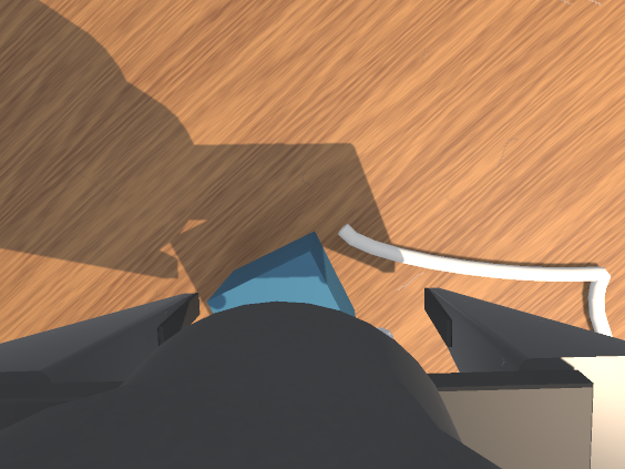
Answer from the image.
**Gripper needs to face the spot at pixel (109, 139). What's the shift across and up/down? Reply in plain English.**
Correction is 8.4 cm to the left and 6.1 cm up.

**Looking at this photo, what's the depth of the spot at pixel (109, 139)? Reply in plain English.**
Maybe 17.3 cm.

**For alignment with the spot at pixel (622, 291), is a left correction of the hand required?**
No.

